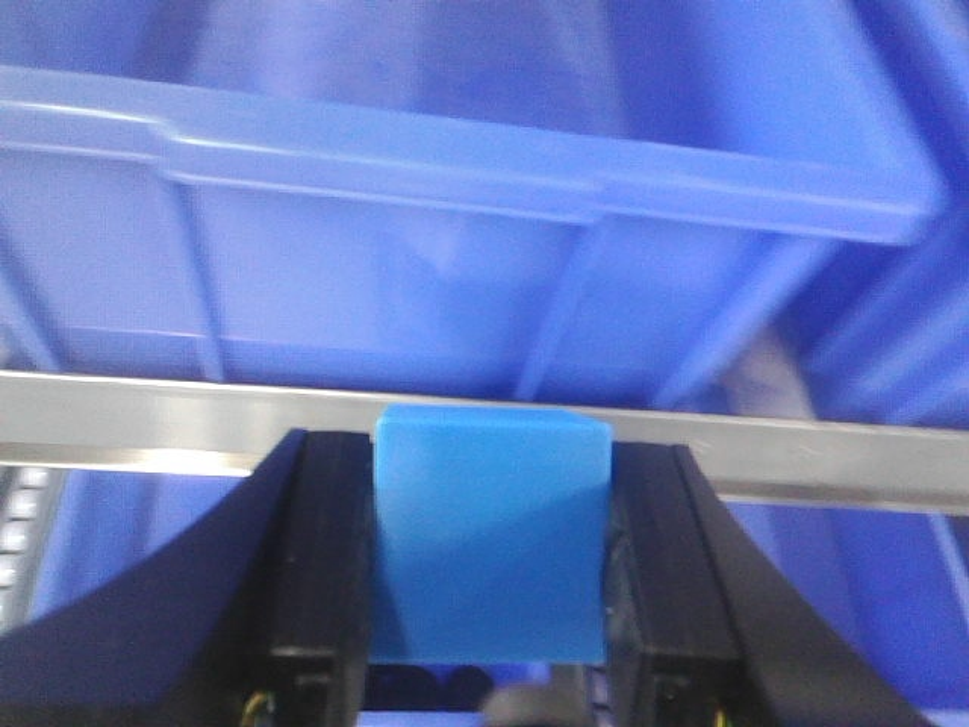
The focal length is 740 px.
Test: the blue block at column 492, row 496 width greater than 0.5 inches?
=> yes
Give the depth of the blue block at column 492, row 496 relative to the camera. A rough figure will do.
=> Somewhere near 4 inches.
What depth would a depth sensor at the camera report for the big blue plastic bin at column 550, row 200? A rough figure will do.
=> Roughly 9 inches.
